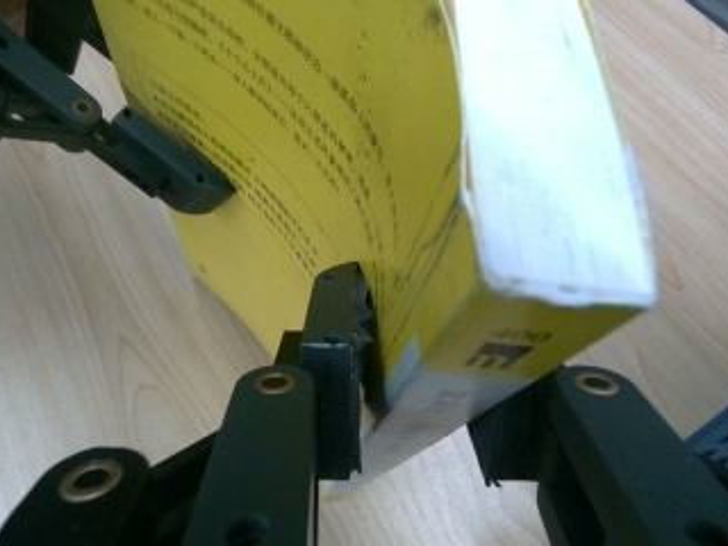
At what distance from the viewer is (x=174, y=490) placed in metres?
0.064

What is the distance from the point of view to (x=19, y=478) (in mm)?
235

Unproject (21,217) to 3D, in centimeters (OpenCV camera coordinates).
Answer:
(-20.6, -3.4, 29.5)

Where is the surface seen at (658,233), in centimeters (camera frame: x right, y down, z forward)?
(17.8, -2.4, 29.7)

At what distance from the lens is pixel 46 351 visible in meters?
0.262

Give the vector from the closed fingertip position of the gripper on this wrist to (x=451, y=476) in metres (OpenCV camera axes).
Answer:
(0.034, 0.091, 0.127)

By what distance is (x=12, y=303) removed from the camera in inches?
10.71

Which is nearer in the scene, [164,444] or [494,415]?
[494,415]

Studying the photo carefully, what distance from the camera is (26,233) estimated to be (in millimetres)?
290

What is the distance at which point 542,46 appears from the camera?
54 millimetres

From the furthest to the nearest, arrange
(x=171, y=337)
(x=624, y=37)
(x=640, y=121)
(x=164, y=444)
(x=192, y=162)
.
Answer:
1. (x=624, y=37)
2. (x=640, y=121)
3. (x=171, y=337)
4. (x=164, y=444)
5. (x=192, y=162)

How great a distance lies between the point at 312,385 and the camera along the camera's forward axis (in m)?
0.070

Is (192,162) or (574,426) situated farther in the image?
(192,162)

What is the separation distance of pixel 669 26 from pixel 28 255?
470mm

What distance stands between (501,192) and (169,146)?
0.132m

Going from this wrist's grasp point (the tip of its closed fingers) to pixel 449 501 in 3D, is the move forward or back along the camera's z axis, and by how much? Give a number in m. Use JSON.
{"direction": "forward", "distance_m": 0.123}

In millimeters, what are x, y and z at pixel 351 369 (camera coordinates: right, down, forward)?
(-2, 15, 76)

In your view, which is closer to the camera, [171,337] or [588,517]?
[588,517]

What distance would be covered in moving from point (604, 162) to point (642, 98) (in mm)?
352

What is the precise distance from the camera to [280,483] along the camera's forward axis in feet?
0.175

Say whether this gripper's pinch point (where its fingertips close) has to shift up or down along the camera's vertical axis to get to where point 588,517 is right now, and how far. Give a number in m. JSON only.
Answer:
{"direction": "down", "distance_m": 0.024}

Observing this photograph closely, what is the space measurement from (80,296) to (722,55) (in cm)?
46.3

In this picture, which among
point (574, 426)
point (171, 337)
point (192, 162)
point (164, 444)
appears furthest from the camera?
point (171, 337)

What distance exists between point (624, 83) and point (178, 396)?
1.165ft

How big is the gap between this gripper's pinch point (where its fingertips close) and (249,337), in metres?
0.172

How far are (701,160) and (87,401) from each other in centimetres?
39.4

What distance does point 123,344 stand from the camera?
0.865 ft
